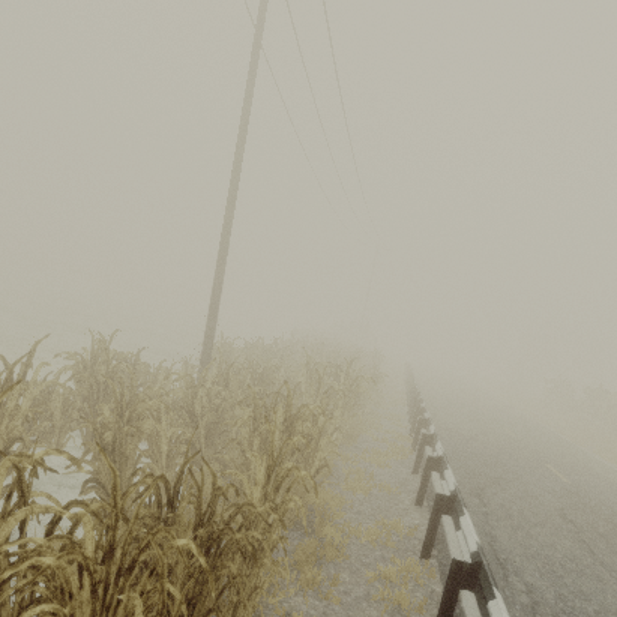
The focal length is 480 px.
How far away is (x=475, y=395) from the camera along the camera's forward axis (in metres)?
31.2

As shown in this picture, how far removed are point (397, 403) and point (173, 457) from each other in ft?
47.5

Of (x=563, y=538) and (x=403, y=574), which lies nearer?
(x=403, y=574)

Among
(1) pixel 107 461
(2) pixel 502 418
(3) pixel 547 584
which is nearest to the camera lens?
(1) pixel 107 461

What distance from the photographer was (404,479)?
941 centimetres

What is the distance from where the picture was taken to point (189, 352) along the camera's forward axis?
2390cm

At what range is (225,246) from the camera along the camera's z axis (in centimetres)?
1404

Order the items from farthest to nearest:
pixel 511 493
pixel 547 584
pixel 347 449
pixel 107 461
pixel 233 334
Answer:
pixel 233 334
pixel 347 449
pixel 511 493
pixel 547 584
pixel 107 461

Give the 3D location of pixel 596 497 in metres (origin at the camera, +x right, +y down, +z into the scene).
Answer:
(6.85, 4.51, 10.25)

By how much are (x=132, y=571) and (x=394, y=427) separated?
13.3 metres

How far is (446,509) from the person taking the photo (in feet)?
19.5

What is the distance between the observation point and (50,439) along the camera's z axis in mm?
7946

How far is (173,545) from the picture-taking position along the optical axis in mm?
2292

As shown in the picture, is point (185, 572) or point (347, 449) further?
point (347, 449)

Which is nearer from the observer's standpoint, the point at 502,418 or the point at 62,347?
the point at 62,347

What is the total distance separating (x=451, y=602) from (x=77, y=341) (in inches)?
746

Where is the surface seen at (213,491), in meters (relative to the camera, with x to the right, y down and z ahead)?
(-0.63, 1.28, 3.29)

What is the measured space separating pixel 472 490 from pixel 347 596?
5.12 metres

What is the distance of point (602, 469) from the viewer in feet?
47.8

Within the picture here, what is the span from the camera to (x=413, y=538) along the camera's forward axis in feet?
21.6

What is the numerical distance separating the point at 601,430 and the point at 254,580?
102 ft

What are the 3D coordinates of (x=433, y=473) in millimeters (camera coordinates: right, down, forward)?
(2709, 3602, 9793)
